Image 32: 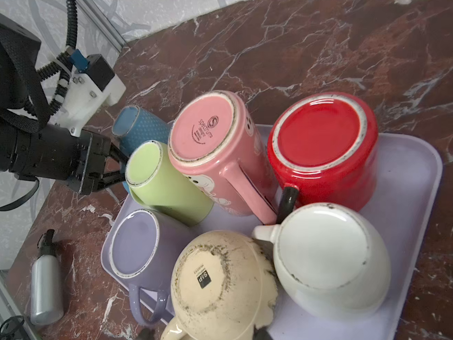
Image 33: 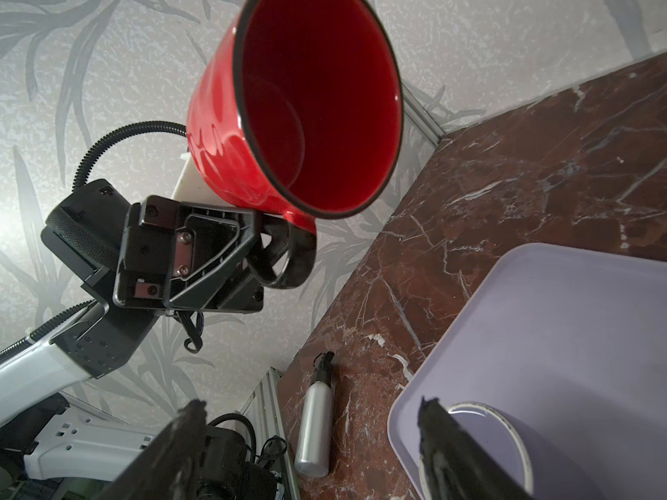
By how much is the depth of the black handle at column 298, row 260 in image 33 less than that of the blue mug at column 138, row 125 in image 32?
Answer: 181mm
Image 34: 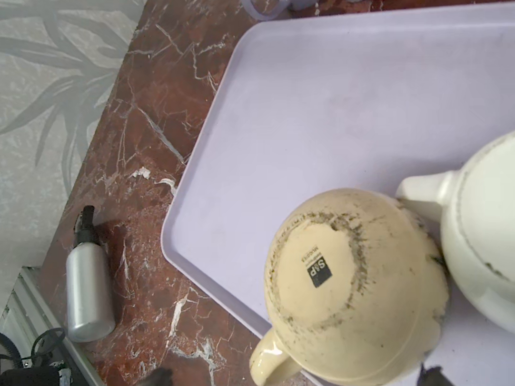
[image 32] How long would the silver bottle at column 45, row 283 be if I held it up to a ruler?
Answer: ~169mm
